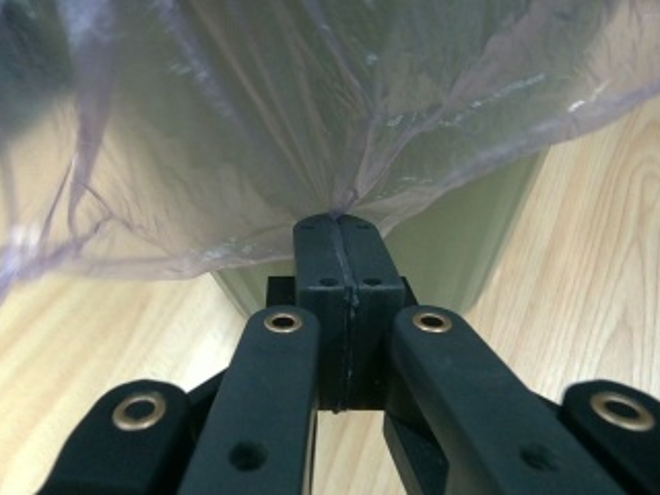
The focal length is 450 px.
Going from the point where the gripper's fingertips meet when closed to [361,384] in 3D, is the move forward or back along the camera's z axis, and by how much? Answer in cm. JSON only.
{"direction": "back", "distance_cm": 2.4}

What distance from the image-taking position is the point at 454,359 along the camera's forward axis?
6.9 centimetres

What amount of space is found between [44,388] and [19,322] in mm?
55

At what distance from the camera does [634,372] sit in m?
0.201

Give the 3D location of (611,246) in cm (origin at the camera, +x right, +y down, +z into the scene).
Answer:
(14.7, -0.1, 24.4)

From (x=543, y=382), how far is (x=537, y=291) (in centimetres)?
4.8

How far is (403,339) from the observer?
7.5 cm

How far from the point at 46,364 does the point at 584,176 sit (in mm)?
329

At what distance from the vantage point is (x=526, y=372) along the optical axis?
0.676ft

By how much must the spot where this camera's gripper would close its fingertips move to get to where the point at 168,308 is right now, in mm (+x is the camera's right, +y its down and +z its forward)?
(-94, 27, 135)

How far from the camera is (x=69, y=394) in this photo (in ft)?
0.726

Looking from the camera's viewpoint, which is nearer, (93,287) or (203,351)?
(203,351)

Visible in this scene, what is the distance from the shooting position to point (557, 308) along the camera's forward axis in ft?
0.738

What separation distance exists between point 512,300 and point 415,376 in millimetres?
178

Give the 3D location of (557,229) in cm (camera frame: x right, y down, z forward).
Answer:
(12.5, -1.0, 25.6)

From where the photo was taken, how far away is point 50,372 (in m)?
0.231

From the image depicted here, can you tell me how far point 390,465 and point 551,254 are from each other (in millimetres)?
139

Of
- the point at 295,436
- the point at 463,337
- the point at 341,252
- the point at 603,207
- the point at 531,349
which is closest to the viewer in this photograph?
the point at 295,436

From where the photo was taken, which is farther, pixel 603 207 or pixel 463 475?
pixel 603 207

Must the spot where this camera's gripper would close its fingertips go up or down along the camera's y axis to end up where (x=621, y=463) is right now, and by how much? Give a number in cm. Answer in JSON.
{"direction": "down", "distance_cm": 1.7}

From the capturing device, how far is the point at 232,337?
23.3 cm

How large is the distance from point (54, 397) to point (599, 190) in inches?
12.69

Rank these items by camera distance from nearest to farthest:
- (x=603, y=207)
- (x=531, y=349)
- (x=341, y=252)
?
(x=341, y=252)
(x=531, y=349)
(x=603, y=207)

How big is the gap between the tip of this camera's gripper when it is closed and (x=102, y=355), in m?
0.180

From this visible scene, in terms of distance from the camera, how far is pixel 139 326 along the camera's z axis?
0.798 ft

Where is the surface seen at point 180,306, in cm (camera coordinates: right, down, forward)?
(-8.5, 3.3, 24.9)
